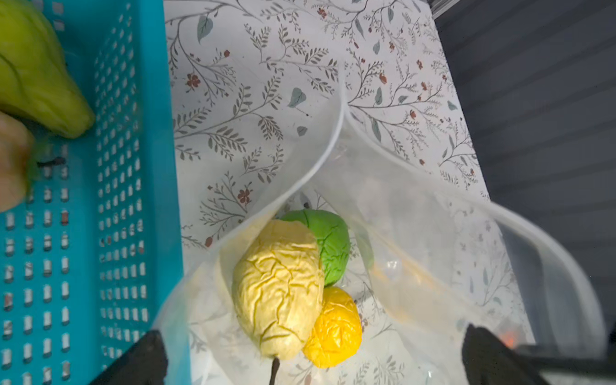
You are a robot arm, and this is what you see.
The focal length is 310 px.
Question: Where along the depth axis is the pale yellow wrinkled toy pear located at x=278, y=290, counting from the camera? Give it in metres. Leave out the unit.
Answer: 0.189

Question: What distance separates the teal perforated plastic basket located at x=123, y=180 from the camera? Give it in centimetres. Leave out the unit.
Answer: 19.0

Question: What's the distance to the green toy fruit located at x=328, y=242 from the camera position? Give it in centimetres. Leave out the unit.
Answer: 25.9

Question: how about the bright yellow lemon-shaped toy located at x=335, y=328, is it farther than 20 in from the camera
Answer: No.

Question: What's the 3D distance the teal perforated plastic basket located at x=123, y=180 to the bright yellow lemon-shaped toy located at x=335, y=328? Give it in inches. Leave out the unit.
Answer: 7.1

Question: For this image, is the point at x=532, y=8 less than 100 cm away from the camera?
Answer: Yes.

